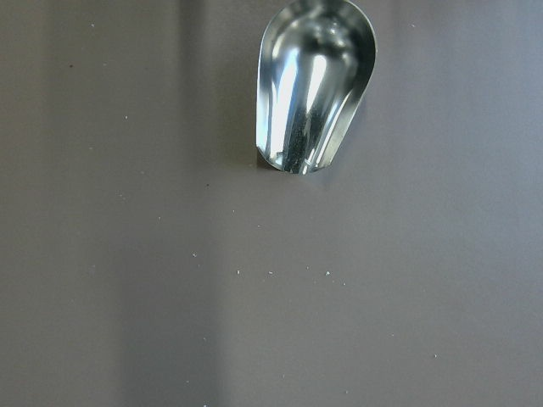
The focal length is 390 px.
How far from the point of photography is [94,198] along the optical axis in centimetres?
35.2

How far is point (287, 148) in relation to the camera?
1.131 ft

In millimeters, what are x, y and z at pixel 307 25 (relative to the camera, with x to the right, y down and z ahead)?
(30, -152, 336)

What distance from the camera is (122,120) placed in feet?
1.171

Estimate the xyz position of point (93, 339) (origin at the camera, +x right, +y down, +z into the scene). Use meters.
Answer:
(-0.157, 0.121, 0.345)

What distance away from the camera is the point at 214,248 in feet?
1.154

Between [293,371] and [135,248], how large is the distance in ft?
0.585

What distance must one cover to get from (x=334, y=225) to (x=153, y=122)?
0.189 m

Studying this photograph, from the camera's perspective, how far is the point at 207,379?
34.5 centimetres

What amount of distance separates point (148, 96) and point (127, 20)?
2.92 inches

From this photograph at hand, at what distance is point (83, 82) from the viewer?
0.358 meters

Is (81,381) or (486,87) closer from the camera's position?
(81,381)

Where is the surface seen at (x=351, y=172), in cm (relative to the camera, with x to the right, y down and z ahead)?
(7.2, -2.7, 35.8)

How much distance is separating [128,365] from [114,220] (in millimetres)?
127

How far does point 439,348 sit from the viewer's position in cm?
35.0

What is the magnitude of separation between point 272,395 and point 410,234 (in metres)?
0.188

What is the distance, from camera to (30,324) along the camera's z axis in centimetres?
34.5

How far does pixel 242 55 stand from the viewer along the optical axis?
0.363 meters

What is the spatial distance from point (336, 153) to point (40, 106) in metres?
0.273
